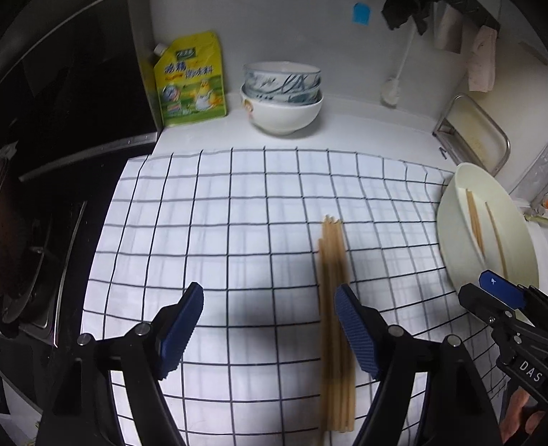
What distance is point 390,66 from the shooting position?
32.4 centimetres

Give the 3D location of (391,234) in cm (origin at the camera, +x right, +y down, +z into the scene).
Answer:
(15.9, 1.5, 26.8)

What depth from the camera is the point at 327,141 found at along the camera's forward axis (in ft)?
1.196

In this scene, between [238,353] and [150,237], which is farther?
[150,237]

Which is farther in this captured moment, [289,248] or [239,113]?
[239,113]

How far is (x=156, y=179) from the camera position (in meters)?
0.279

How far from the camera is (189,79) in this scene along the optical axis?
315mm

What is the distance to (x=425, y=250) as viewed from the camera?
0.850ft

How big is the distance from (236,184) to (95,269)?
21.8 centimetres

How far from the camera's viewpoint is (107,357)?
5.2 cm

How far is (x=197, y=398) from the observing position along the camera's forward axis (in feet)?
0.497

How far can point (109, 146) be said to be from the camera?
0.328m

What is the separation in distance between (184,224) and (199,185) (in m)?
0.061

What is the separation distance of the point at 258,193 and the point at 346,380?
9.60 inches

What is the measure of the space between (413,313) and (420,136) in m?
0.450

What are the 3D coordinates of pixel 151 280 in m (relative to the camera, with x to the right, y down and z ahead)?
(-0.136, 0.063, 0.211)

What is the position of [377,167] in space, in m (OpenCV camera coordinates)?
(0.165, -0.089, 0.315)

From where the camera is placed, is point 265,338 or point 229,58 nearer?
point 265,338

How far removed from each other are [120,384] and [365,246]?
0.328m

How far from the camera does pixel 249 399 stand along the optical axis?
0.157 meters

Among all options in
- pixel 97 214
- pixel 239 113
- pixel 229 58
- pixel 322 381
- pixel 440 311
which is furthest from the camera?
pixel 239 113

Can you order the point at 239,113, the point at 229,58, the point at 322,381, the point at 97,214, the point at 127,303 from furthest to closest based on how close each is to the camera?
the point at 239,113, the point at 229,58, the point at 97,214, the point at 127,303, the point at 322,381

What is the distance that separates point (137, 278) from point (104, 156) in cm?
28.8
